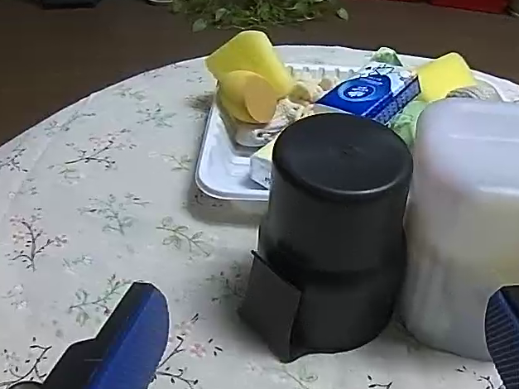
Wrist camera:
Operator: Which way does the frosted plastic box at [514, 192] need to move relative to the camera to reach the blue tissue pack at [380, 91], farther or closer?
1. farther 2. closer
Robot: 1
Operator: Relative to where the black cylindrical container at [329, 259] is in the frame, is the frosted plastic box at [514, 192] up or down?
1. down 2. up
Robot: 2
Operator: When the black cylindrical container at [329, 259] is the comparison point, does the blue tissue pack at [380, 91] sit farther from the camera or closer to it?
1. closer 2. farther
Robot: 2
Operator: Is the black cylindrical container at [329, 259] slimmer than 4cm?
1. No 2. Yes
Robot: 1
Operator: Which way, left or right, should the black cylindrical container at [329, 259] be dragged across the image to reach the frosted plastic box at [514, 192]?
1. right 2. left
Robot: 1
